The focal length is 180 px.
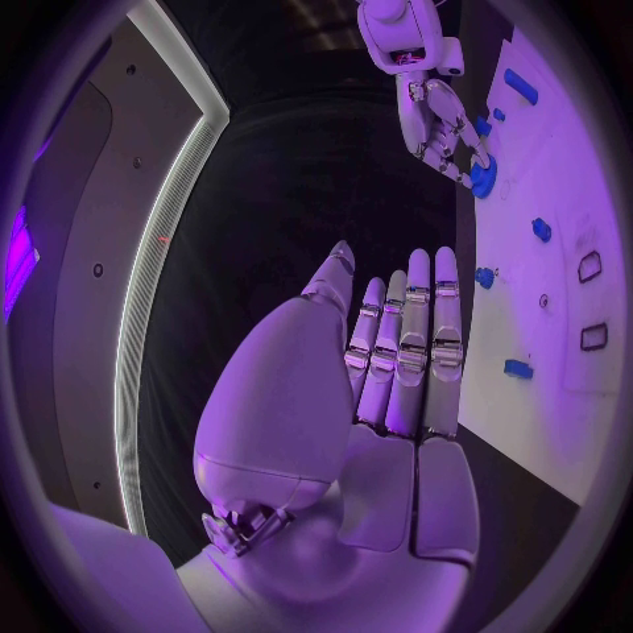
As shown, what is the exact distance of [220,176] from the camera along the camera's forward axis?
937 millimetres

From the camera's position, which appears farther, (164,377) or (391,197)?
(164,377)

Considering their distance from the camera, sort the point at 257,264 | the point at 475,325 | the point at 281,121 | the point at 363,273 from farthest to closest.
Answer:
the point at 281,121, the point at 257,264, the point at 363,273, the point at 475,325

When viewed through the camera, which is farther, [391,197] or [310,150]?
[310,150]

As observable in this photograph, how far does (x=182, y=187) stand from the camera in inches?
38.22

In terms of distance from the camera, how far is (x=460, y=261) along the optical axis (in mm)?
247

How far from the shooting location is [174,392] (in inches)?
29.12

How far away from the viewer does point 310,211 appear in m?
0.659

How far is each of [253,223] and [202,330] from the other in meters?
0.466

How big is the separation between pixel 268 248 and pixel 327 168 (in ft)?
1.254

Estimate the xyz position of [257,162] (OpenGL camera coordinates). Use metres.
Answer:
(-0.357, 0.696, -0.835)

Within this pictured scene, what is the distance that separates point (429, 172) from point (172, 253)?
1.525m

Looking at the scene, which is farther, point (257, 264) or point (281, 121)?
point (281, 121)

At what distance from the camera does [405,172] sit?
572 millimetres

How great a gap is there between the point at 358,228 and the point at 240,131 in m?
1.243

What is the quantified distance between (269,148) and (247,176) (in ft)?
0.611

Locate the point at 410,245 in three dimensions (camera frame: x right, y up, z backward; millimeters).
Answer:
(293, 185, -526)

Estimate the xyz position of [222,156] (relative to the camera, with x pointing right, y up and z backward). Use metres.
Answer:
(-0.732, 0.952, -1.003)

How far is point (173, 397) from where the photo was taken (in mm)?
737

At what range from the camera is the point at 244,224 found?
0.761 metres

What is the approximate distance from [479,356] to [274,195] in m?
0.849

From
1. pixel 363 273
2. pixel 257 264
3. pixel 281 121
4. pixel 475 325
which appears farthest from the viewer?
pixel 281 121

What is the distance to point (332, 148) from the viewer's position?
27.29 inches
